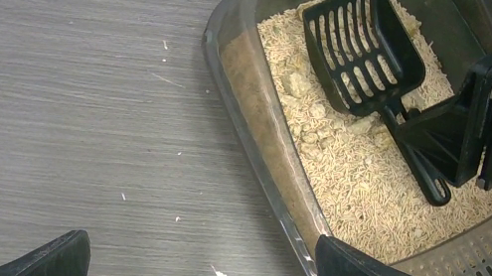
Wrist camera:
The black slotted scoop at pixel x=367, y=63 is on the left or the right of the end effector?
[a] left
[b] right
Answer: b
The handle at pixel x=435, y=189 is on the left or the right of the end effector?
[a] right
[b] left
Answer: a
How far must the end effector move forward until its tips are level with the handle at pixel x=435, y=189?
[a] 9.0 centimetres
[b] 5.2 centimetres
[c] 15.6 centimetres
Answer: c
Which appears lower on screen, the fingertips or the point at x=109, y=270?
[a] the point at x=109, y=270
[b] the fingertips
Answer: a
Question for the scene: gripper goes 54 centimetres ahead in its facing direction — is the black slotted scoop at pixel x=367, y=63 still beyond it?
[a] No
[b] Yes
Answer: a
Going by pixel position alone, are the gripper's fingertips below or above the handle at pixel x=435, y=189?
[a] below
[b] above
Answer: a
